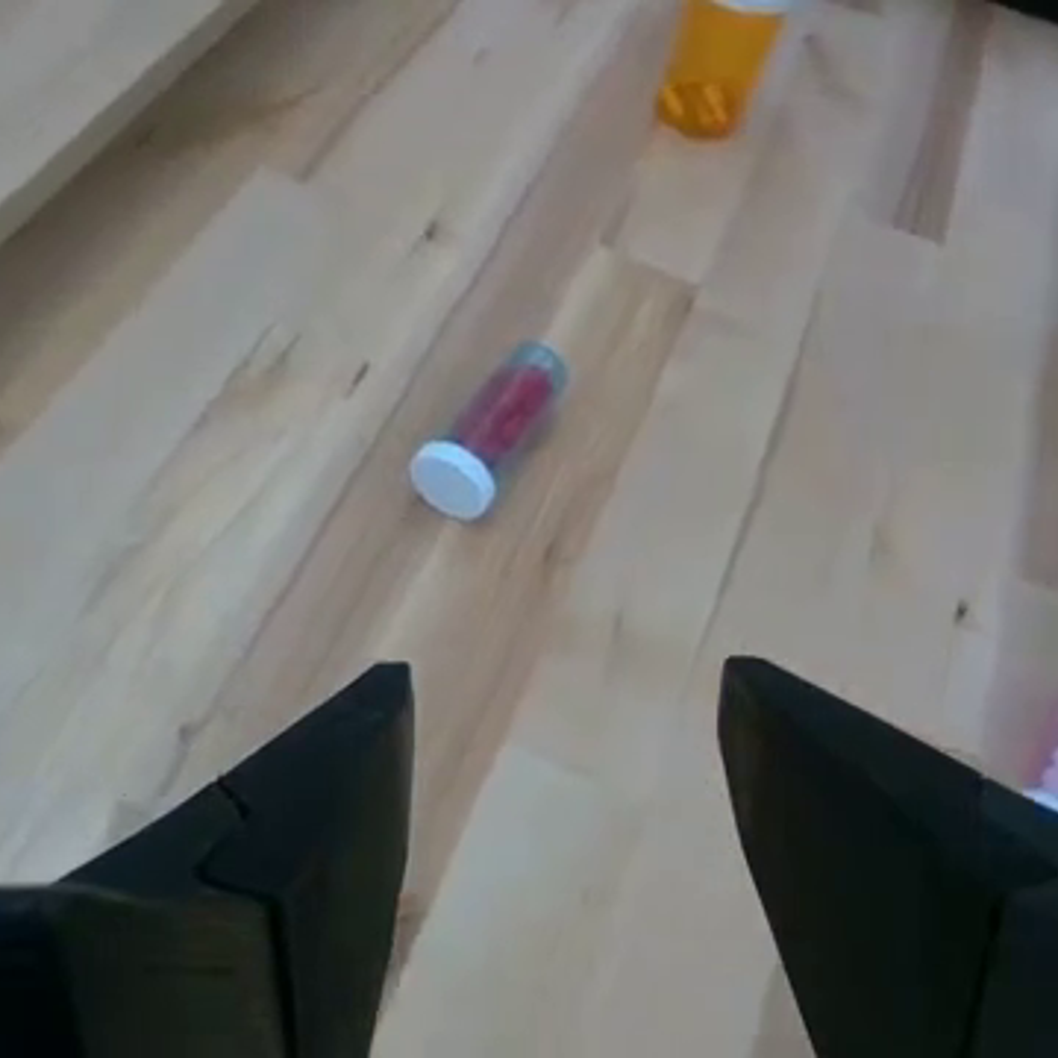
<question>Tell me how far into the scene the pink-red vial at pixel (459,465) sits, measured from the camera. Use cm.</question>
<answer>28 cm.</answer>
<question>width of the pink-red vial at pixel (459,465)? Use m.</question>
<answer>0.02 m.</answer>
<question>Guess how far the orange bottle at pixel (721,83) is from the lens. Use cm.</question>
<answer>40 cm.</answer>
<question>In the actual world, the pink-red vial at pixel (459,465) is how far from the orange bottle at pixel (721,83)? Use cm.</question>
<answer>23 cm.</answer>
